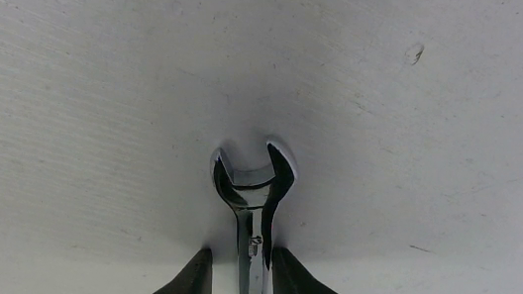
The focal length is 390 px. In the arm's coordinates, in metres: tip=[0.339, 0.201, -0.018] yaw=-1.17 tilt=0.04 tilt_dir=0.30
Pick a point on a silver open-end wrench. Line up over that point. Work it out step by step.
Silver open-end wrench: pixel (254, 193)
Where the gripper would land: (241, 256)
Gap right in the picture ≈ 0.004 m
Gap up in the picture ≈ 0.038 m
Picture right, in the arm's axes = (cos(yaw), sin(yaw)) = (cos(-1.17), sin(-1.17)) = (0.390, -0.921)
Picture up, in the arm's axes = (-sin(yaw), cos(yaw)) = (0.921, 0.390)
Move = gap right × picture right + gap up × picture up = 0.004 × (0.390, -0.921) + 0.038 × (0.921, 0.390) = (0.037, 0.011) m
New position = tip + move = (0.339, 0.201) + (0.037, 0.011) = (0.376, 0.212) m
Distance to move = √(0.037² + 0.011²) = 0.039 m
Lined up before the move (within 0.02 m)? 0.039 ≥ 0.02, so no
